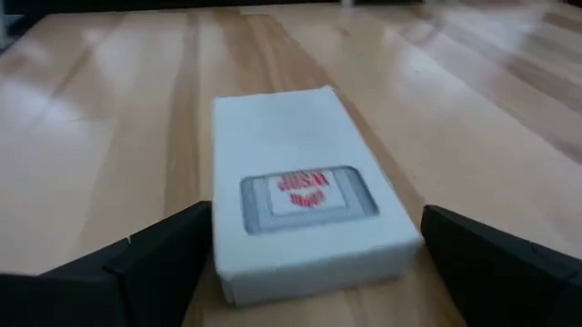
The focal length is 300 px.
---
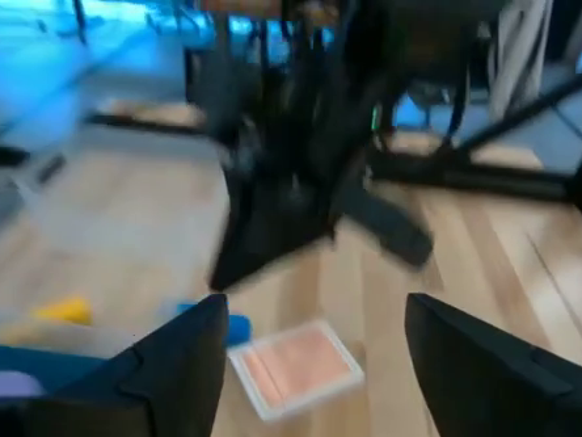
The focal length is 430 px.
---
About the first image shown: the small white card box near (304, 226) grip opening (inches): 2.3
